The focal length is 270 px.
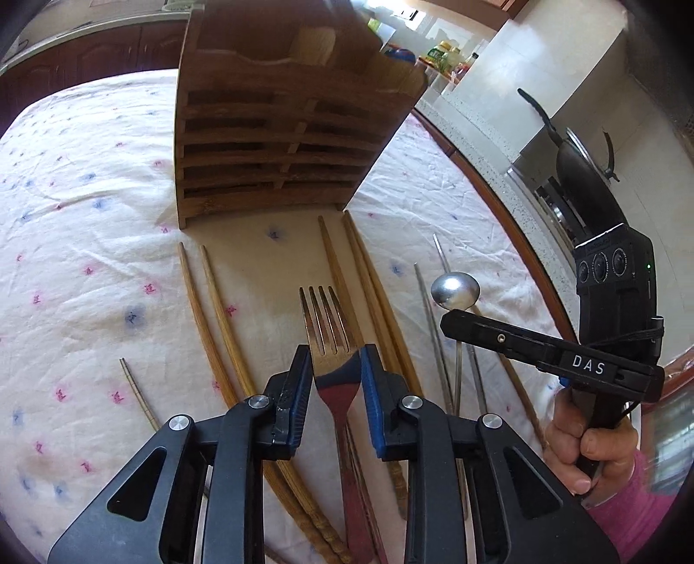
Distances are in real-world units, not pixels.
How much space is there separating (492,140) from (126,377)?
3.089 ft

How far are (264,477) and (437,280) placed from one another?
0.550 ft

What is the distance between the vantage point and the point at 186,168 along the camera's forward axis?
4.76 inches

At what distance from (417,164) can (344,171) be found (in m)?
0.23

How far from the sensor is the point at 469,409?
0.18 meters

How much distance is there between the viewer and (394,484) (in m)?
0.13

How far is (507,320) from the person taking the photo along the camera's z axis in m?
0.26

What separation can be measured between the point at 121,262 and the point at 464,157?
57.5 centimetres

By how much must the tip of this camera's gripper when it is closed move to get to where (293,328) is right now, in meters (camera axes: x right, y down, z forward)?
(-0.024, -0.009, 0.025)

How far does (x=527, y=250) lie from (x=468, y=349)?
0.986ft

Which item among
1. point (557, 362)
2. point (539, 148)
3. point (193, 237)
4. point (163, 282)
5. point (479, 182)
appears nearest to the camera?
point (557, 362)

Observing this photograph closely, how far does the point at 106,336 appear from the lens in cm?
10.3

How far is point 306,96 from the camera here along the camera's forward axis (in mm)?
115

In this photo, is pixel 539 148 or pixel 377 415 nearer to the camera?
pixel 377 415

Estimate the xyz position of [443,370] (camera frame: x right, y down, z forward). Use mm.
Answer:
(84, 65, 186)

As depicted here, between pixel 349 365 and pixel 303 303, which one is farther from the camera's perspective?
pixel 303 303

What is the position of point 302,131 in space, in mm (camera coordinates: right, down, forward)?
(-18, -89, 137)

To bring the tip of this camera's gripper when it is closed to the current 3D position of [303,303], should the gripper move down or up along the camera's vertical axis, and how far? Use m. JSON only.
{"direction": "up", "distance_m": 0.024}

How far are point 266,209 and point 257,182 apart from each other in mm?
33

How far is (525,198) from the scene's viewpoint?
0.42 m

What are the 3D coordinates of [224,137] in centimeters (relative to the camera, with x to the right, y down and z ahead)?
(-5.7, -7.7, 11.6)

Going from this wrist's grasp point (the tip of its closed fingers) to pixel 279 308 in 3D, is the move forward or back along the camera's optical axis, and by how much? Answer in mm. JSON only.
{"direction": "forward", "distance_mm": 27}

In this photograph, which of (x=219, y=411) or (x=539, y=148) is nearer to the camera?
(x=219, y=411)

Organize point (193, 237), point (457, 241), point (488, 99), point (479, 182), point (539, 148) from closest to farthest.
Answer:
point (193, 237), point (457, 241), point (479, 182), point (539, 148), point (488, 99)

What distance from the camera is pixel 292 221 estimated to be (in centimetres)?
19.7

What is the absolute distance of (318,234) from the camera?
20.1 cm

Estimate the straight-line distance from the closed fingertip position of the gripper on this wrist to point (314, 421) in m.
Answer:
0.04
